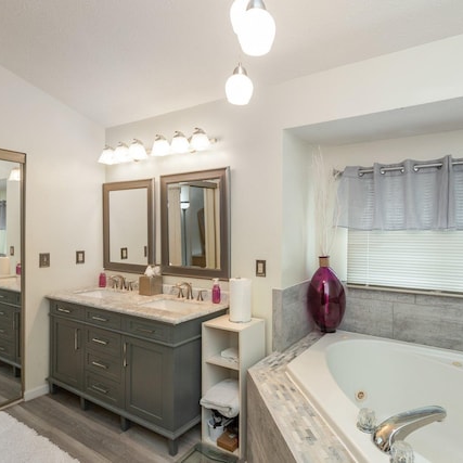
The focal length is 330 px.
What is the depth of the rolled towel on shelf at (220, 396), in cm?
208.0
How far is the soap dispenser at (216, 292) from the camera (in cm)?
249.4
